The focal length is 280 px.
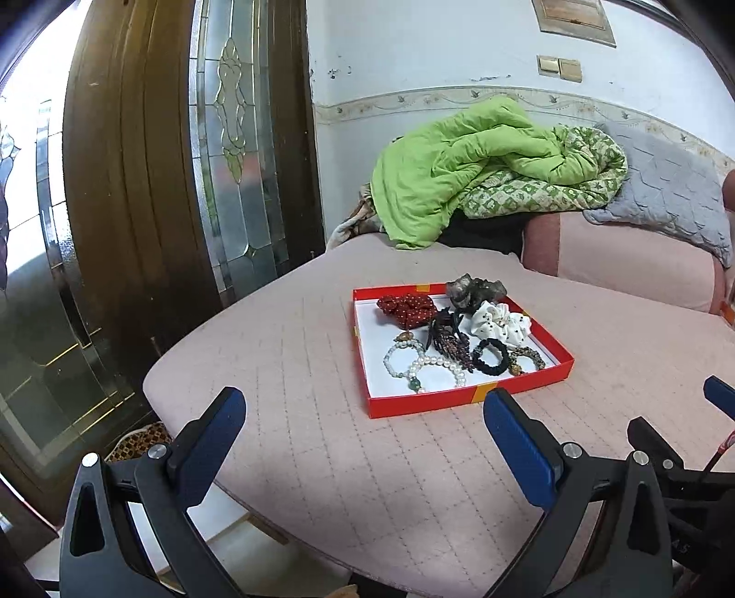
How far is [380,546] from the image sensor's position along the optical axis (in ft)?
0.522

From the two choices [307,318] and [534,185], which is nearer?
[307,318]

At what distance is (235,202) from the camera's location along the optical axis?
843mm

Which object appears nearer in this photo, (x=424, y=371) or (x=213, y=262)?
(x=424, y=371)

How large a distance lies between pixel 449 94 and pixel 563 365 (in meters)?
1.012

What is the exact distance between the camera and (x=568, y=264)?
608 millimetres

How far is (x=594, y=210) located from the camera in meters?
0.550

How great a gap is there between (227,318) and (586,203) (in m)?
0.917

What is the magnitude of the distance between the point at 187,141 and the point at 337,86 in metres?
0.738

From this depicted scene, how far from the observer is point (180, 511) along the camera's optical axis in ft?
0.139

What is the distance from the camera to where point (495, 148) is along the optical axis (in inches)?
25.36

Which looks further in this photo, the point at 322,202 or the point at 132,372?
the point at 322,202

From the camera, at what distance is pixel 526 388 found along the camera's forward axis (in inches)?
11.06

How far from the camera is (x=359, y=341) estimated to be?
34.7 centimetres

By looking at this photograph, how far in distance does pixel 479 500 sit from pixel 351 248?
0.714 meters

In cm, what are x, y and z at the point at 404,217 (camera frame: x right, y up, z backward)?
(10.7, 24.8, -74.4)

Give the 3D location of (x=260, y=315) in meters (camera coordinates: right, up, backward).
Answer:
(-0.188, -0.013, -0.485)
